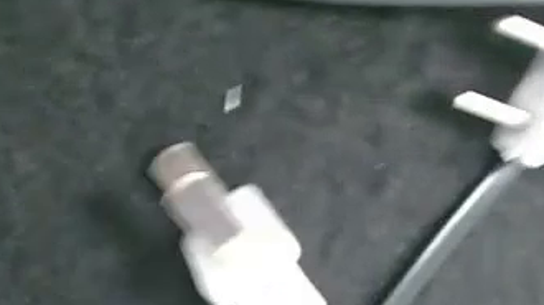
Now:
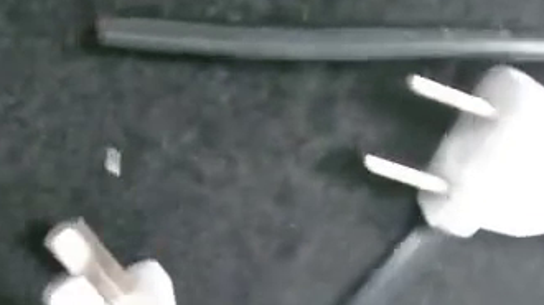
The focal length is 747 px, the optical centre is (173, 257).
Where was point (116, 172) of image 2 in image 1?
[234, 110]
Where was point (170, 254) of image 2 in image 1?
[272, 189]
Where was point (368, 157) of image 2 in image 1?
[456, 96]
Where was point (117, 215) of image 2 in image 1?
[233, 150]
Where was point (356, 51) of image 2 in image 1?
[449, 1]
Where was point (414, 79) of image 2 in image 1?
[501, 27]
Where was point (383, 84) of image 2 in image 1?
[470, 31]
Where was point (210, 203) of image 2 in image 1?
[313, 141]
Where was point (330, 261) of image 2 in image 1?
[415, 198]
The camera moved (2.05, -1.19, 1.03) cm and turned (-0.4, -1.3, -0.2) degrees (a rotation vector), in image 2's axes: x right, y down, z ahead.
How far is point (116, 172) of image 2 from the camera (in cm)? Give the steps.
Match in image 1: (234, 110)
Lens distortion: small
Without the rotation = (234, 110) rotated by (0.4, 1.3, 0.2) degrees = (252, 105)
Parallax in x = 252 - 116 = 136 px
Pixels from centre = 252 - 173 = 79 px
Depth = (focal length * move right - pixels from centre * move ahead) / parallax = (747 * 2.05 - 79 * 1.03) / 136 = (1531.35 - 81.37) / 136 = 1449.98 / 136 = 10.7 cm
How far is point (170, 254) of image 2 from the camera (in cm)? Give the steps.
Match in image 1: (272, 189)
Lens distortion: small
Without the rotation = (272, 189) rotated by (0.4, 1.3, 0.2) degrees = (290, 184)
Parallax in x = 290 - 170 = 120 px
Pixels from centre = 290 - 173 = 117 px
Depth = (focal length * move right - pixels from centre * move ahead) / parallax = (747 * 2.05 - 117 * 1.03) / 120 = (1531.35 - 120.51) / 120 = 1410.84 / 120 = 11.8 cm
